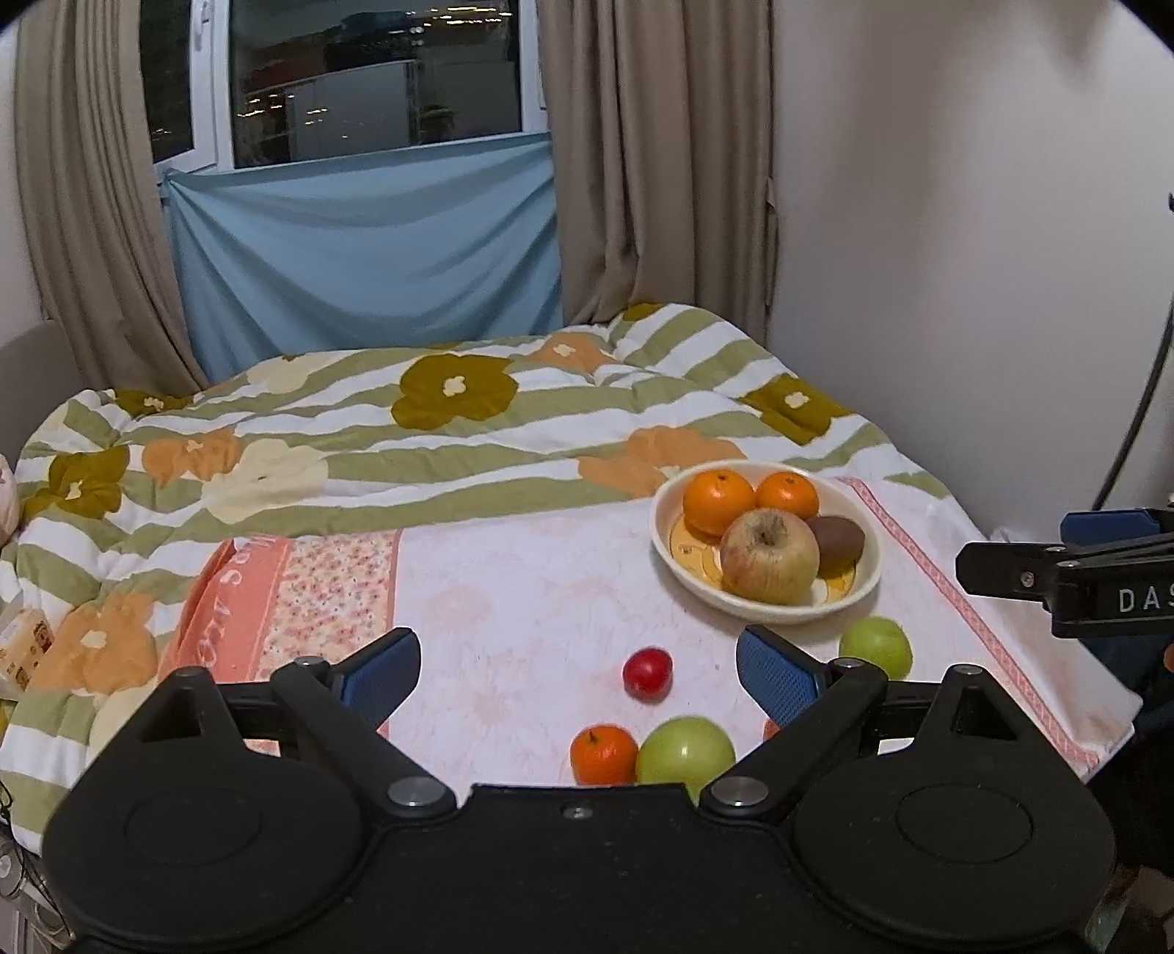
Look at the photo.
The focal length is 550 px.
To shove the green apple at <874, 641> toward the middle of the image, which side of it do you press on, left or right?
Right.
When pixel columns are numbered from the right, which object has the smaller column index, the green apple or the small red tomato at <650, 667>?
The green apple.
